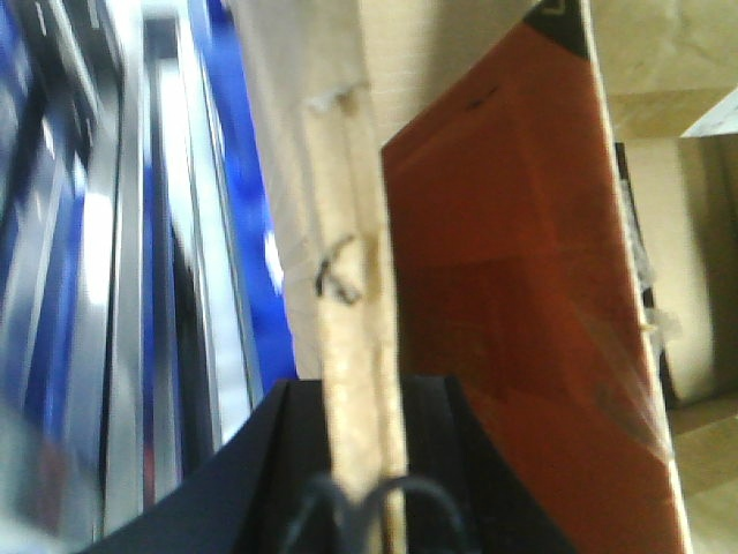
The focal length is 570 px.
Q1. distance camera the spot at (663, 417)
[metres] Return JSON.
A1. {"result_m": 0.148}

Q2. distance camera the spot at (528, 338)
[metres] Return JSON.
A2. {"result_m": 0.188}

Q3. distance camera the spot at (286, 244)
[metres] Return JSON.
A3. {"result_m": 0.218}

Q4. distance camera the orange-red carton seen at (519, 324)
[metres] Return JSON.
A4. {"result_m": 0.191}

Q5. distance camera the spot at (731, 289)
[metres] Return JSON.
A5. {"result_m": 0.318}

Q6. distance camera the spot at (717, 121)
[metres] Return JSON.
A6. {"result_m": 0.287}

